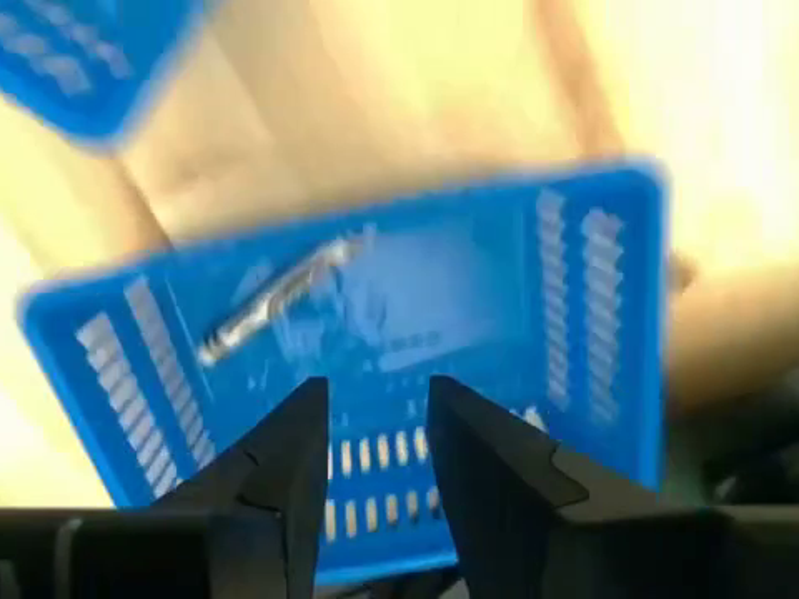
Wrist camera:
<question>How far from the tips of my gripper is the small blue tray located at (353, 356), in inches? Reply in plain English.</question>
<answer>From the end effector fingertips to the small blue tray located at (353, 356) it is 3.5 in.</answer>
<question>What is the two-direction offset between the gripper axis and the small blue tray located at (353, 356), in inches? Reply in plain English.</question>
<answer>In the gripper's own frame, pointing the fingers straight at the small blue tray located at (353, 356) calls for a shift of 0.2 in left and 1.2 in down.</answer>
